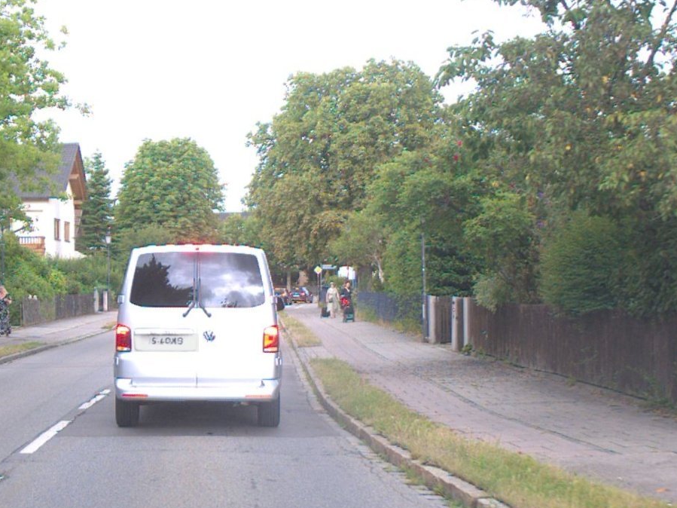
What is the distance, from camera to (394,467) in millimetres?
10476

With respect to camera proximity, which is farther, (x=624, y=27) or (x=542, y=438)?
(x=624, y=27)

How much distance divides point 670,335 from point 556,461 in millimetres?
4321

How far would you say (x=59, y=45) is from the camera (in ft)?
105

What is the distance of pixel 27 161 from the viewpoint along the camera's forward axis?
3258 centimetres

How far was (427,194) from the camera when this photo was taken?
19.9 metres

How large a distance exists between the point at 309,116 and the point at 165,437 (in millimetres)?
50551

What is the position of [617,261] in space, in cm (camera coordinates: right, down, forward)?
(349, 10, 1580)

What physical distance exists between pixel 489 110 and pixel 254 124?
5529 cm

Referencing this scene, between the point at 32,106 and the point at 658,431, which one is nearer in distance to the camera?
the point at 658,431

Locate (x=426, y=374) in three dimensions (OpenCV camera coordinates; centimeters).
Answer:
(138, 184, 1960)

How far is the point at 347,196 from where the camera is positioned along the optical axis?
213ft

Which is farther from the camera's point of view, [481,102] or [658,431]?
[481,102]

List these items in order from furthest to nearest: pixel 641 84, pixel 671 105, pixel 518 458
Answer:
pixel 641 84 > pixel 671 105 > pixel 518 458

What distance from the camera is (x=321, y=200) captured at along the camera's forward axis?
217 feet

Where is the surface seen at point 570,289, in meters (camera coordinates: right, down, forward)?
(3.08, 0.45, 16.72)

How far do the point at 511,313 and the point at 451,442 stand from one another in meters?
11.1

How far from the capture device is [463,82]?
14.4 meters

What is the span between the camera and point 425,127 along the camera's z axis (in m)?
63.7

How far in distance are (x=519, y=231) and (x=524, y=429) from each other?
27.4ft

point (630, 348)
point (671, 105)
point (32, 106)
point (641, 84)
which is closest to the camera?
point (671, 105)

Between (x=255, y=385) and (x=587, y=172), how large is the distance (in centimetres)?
391

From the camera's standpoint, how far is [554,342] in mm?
18726
